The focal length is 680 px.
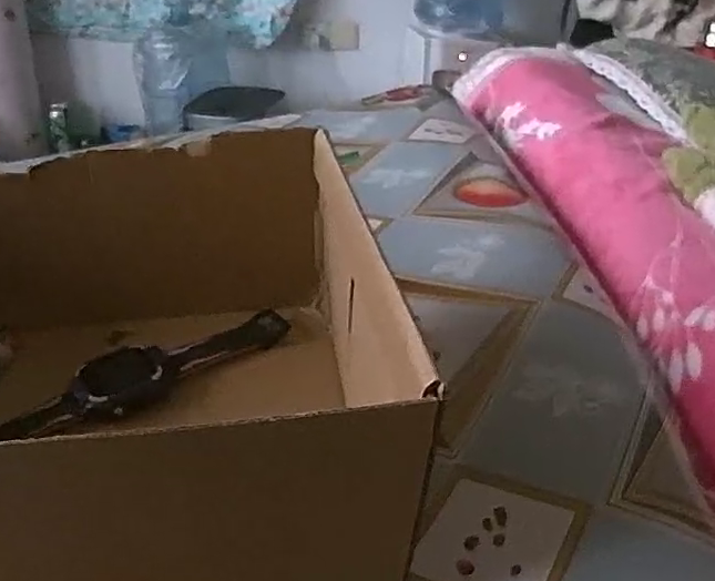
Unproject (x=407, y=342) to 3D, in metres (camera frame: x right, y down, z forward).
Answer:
(0.014, 0.014, 0.195)

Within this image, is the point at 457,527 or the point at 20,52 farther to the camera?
the point at 20,52

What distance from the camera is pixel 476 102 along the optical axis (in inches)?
31.31

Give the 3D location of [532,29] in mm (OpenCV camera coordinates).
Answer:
(543, -803, 1927)

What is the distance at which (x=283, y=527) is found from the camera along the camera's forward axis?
7.44 inches

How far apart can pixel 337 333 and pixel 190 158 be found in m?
0.118

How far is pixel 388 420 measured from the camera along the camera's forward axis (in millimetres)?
172

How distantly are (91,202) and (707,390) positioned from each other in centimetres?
34.3

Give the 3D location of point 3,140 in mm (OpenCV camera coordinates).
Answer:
(-982, -468, 1735)

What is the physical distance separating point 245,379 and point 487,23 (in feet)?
5.457

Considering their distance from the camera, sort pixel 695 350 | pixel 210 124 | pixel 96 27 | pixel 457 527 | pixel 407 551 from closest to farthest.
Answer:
1. pixel 407 551
2. pixel 457 527
3. pixel 695 350
4. pixel 210 124
5. pixel 96 27

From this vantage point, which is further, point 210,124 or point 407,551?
point 210,124

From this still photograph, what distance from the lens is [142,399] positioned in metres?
0.316

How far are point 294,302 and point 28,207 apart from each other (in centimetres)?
16.1

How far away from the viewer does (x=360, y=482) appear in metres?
0.184

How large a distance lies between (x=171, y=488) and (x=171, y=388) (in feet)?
0.545

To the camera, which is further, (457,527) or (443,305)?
(443,305)

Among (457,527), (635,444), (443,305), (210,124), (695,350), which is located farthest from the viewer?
(210,124)

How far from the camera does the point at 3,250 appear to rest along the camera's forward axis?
345mm

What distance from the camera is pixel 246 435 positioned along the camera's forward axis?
0.165 m

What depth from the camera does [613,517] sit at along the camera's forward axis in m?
0.262

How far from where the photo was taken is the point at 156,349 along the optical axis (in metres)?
0.339

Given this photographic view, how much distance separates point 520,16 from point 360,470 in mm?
2006
